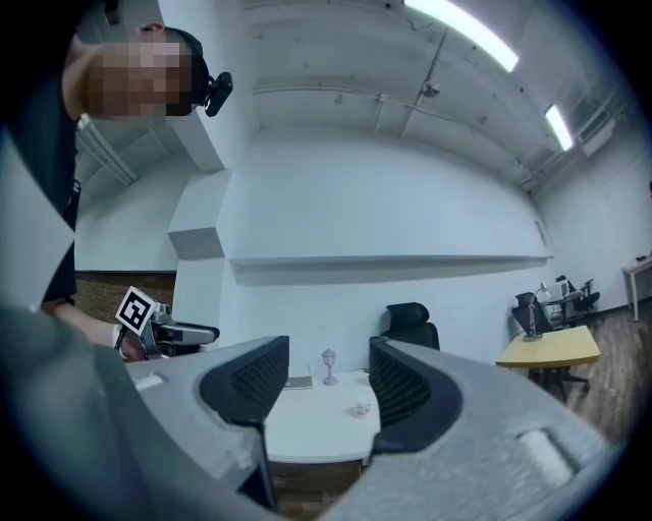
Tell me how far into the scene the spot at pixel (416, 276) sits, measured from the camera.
Somewhere near 111.9 centimetres.

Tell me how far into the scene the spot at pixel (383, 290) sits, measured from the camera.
Somewhere near 106.9 centimetres.

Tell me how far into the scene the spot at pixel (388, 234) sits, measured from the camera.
Somewhere near 103.6 centimetres.

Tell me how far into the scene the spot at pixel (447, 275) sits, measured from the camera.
Somewhere near 113.9 centimetres.

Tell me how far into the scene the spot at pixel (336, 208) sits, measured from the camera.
Somewhere near 107.8 centimetres.

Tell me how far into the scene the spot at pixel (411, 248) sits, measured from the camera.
Somewhere near 101.2 centimetres.

